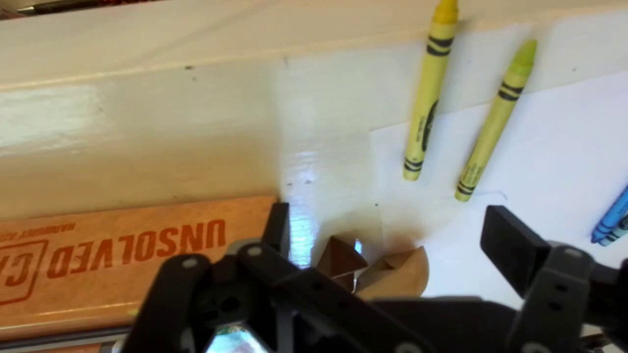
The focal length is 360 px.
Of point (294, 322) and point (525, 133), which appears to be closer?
point (294, 322)

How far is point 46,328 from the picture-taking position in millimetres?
144

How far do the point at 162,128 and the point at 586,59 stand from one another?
0.172 meters

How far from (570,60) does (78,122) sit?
7.64 inches

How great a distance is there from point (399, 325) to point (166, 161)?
0.401 ft

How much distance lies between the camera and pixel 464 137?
0.554 ft

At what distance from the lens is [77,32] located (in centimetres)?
14.3

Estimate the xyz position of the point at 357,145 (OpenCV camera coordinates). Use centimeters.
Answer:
(1.9, -1.5, 16.4)

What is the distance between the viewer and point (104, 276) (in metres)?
0.148

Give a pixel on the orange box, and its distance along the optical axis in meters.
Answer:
(122, 245), 0.157 meters

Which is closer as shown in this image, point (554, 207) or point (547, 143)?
point (547, 143)

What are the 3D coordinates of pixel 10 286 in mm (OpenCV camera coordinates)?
(-123, 44, 145)

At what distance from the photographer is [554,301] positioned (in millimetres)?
86

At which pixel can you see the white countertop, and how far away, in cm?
(323, 93), 14.1 cm

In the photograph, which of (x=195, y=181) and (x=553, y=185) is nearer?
(x=195, y=181)

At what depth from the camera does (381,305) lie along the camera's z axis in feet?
0.297

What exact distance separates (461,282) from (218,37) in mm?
259

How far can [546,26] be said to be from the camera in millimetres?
132

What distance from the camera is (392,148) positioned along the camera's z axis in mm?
169
